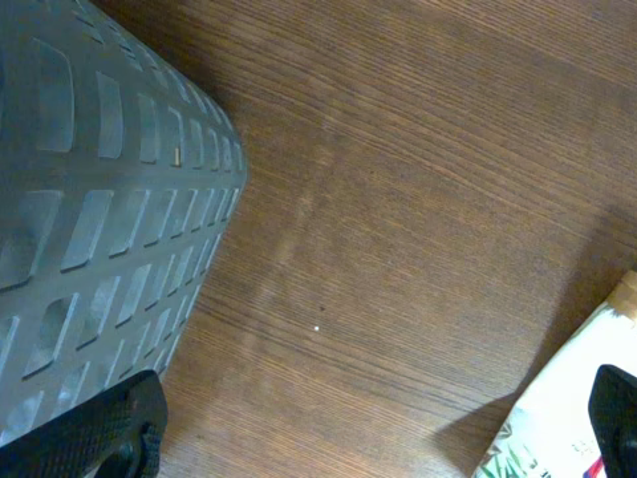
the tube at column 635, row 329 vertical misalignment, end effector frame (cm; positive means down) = 9.6
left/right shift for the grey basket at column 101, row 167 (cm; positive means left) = 8.1
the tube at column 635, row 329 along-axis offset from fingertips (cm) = 14.5
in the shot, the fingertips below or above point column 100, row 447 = above
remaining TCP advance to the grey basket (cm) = 5.0
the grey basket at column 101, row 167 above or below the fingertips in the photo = above
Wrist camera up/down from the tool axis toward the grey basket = up
